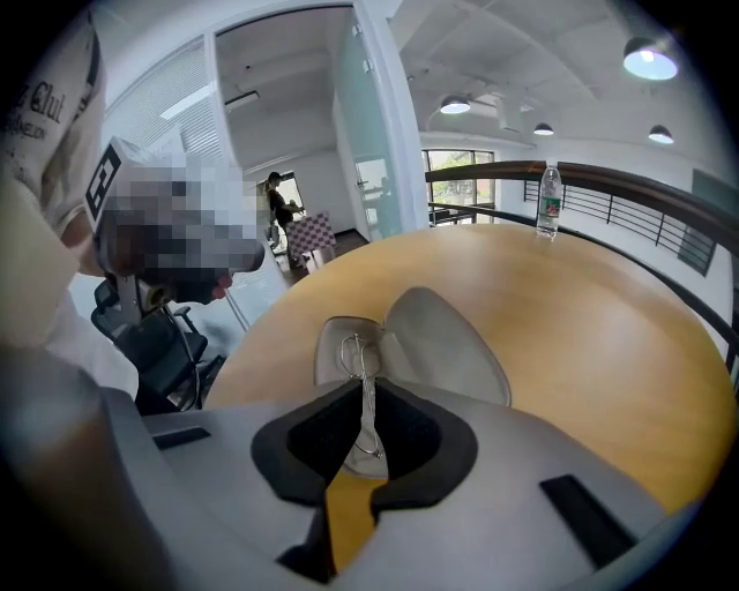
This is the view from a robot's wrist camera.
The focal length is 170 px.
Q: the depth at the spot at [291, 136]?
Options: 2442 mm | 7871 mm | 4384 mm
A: 2442 mm
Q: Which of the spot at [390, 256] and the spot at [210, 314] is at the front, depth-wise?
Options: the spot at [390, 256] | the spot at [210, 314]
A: the spot at [390, 256]
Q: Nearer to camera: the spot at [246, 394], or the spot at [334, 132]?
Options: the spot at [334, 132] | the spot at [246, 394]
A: the spot at [246, 394]
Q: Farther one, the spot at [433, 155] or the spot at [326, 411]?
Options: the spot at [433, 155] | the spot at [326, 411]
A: the spot at [433, 155]
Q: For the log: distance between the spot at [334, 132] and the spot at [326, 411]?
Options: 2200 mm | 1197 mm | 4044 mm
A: 4044 mm
